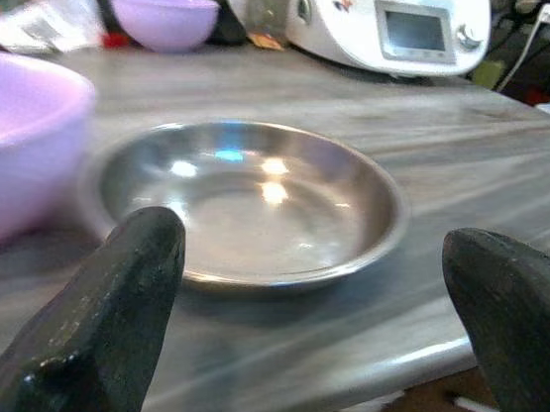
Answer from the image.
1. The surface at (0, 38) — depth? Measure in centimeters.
47.5 centimeters.
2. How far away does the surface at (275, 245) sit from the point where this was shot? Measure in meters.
0.218 meters.
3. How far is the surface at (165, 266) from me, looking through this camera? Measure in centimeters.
8.5 centimeters.
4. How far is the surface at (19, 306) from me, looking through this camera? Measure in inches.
6.7 inches.
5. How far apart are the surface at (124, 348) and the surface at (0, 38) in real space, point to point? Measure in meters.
0.543 meters.
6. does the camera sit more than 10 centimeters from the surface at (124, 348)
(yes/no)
No.
